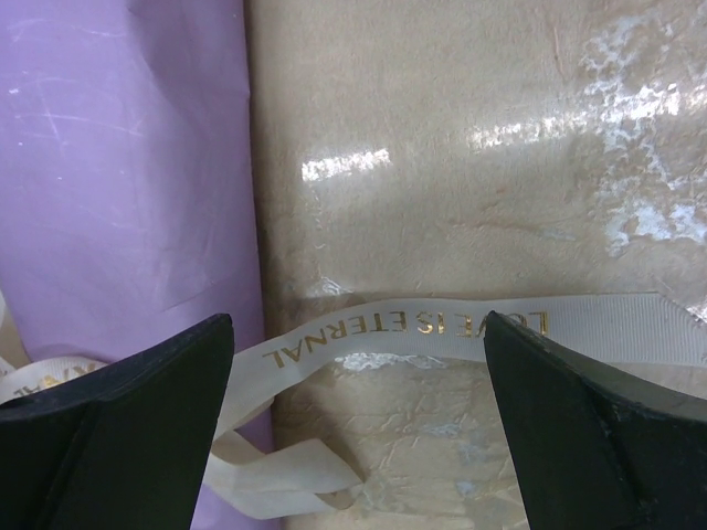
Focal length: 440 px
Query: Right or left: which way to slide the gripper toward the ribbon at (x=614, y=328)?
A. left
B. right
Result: B
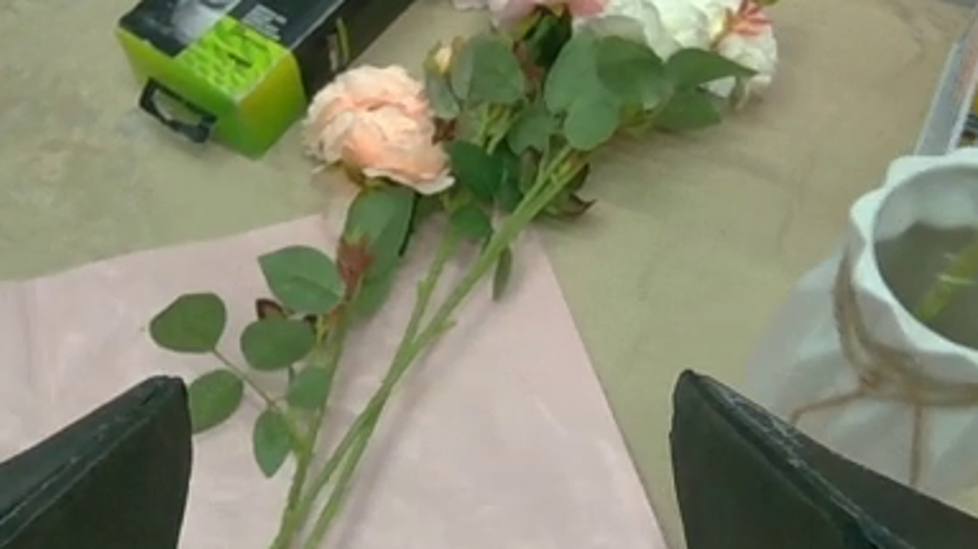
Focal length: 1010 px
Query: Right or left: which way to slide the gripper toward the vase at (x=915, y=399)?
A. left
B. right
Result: B
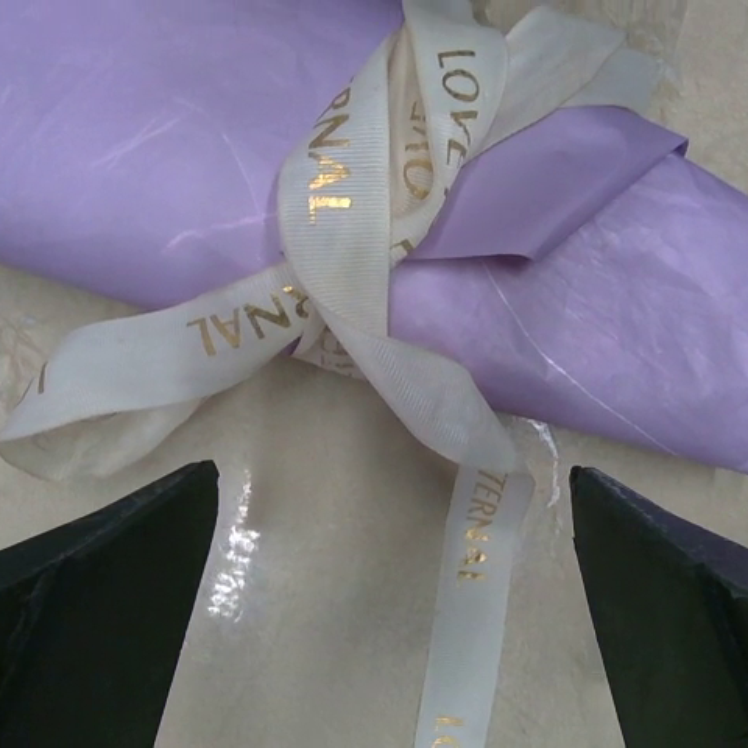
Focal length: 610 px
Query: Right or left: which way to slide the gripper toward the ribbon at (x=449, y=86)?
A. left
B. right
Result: B
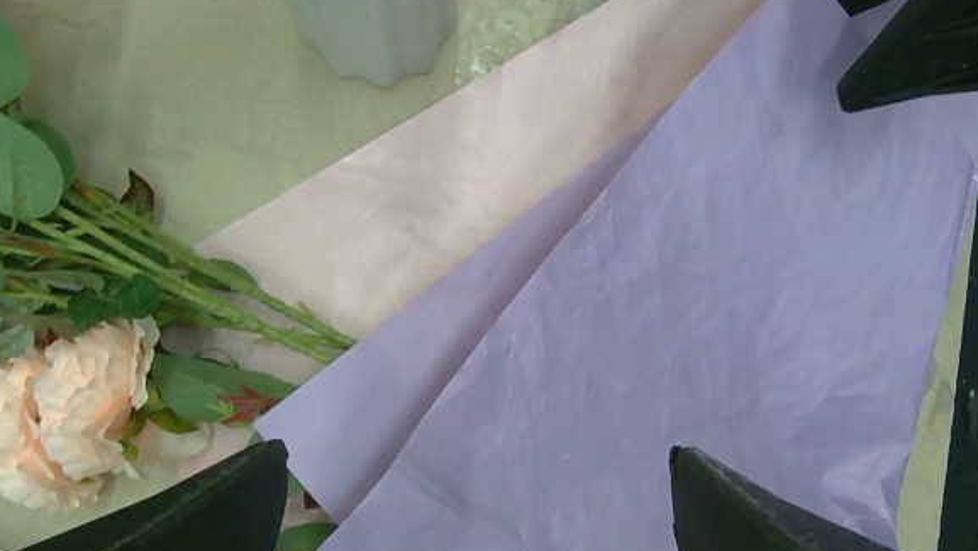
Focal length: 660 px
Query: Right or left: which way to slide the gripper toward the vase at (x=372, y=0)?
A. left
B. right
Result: A
